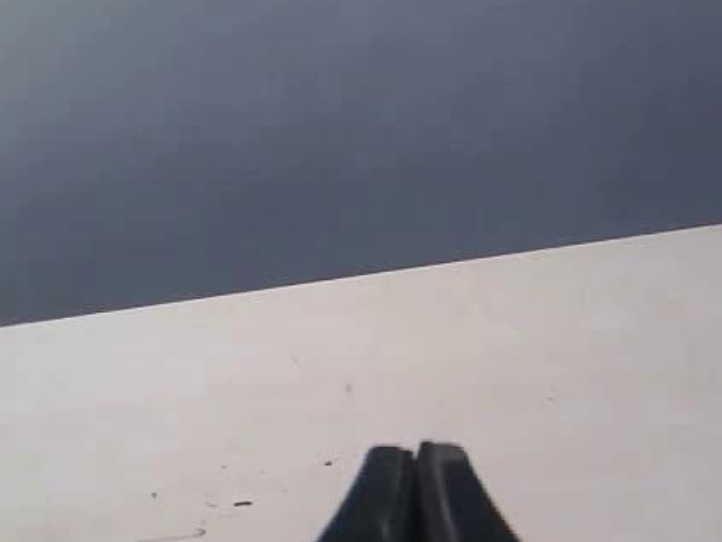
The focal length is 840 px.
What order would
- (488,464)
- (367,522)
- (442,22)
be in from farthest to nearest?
(442,22) > (488,464) > (367,522)

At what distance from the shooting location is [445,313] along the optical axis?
61.8cm

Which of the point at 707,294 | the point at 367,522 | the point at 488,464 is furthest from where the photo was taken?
the point at 707,294

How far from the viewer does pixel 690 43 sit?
0.810 metres

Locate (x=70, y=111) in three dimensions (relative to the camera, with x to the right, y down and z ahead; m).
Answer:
(-0.290, -0.160, 0.872)

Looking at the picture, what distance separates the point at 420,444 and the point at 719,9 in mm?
572

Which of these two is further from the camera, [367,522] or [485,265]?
[485,265]

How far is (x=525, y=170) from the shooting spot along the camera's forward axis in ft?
2.867

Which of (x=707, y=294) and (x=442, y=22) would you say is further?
(x=442, y=22)

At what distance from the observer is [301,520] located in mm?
438

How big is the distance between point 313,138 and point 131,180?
0.197 meters

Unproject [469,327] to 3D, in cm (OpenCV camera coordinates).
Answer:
(7.8, 4.0, 59.3)

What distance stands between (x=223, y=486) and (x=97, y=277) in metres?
0.529

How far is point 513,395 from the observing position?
0.507 m

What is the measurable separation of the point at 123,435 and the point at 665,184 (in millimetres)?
608

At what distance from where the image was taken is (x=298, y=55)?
32.89 inches

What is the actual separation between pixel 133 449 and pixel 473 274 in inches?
11.42

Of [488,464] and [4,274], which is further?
[4,274]

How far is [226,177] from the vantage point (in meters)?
0.893

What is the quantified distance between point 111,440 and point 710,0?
26.15 inches

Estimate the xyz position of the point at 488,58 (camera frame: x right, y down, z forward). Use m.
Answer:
(0.126, -0.211, 0.827)

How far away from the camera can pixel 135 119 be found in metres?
0.872

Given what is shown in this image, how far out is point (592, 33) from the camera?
81.2cm
